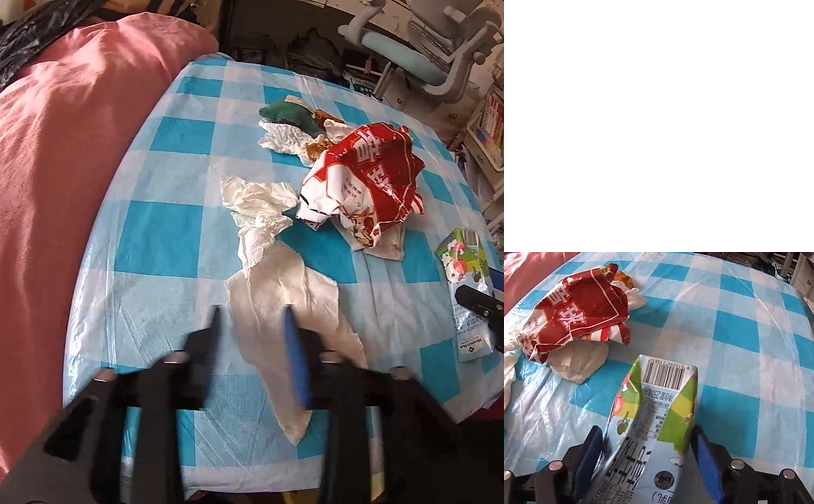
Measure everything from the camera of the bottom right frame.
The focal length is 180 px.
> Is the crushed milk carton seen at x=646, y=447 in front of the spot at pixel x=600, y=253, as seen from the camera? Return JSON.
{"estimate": true}
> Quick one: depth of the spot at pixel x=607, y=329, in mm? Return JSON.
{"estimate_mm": 158}
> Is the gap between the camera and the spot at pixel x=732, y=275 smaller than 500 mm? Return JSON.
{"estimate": true}
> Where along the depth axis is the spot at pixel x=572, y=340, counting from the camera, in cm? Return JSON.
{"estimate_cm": 15.1}
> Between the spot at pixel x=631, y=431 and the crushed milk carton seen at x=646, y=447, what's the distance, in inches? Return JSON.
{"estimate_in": 0.5}
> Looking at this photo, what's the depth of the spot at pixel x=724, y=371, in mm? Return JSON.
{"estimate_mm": 167}
